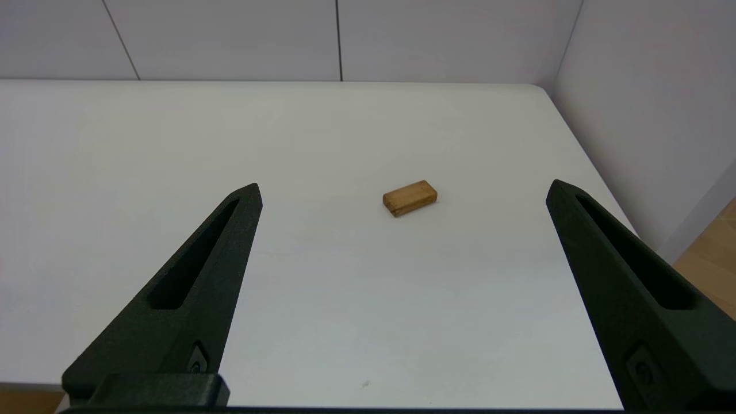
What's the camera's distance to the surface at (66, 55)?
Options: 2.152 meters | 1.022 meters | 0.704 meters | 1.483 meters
0.704 meters
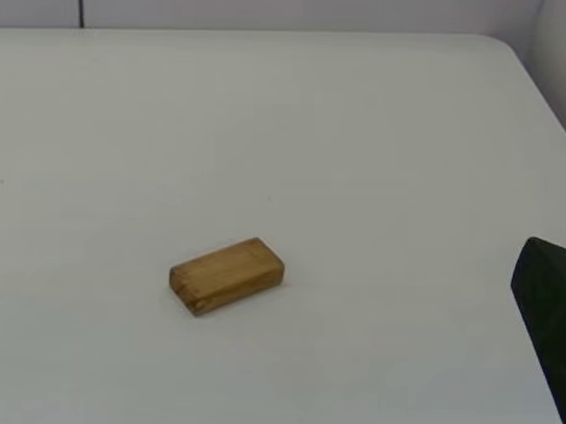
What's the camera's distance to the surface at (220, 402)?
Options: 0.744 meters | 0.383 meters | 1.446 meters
0.383 meters
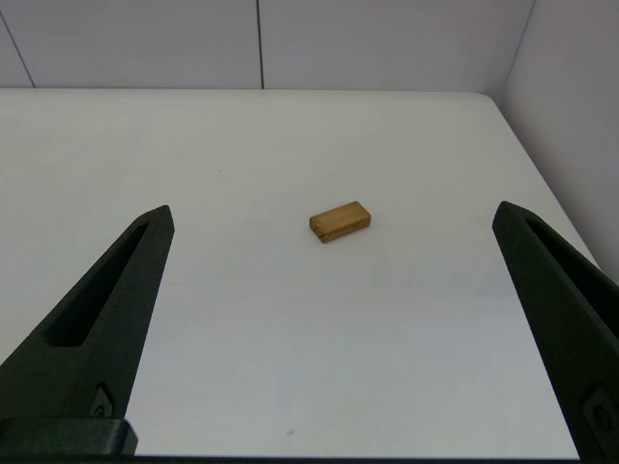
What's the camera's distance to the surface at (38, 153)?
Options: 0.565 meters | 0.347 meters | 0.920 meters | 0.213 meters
0.565 meters
